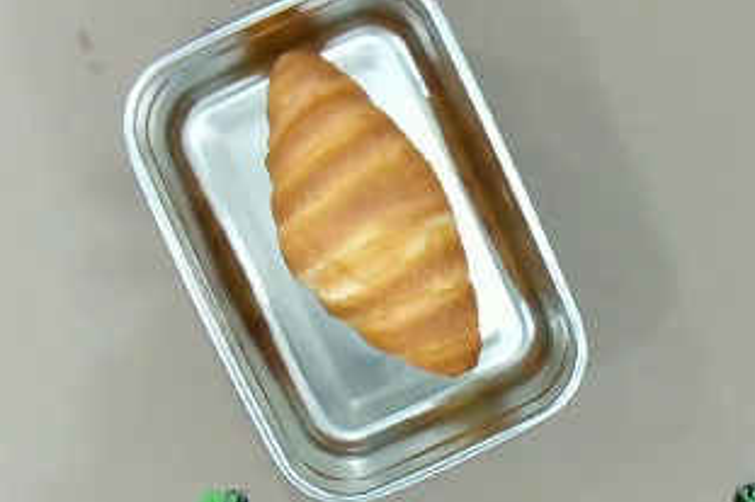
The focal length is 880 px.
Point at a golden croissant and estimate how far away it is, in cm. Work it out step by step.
Position in the image: (362, 214)
Edges: (319, 56), (402, 358)
Apparent size = sqrt((402 - 319)^2 + (358 - 56)^2) = 313 px
Actual size ≈ 12.5 cm
Depth = focal length * actual size / apparent size = 880 * 12.5 / 313 = 35.1 cm
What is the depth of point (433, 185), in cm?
33.7
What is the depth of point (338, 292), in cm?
33.7
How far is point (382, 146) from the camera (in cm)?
33.3
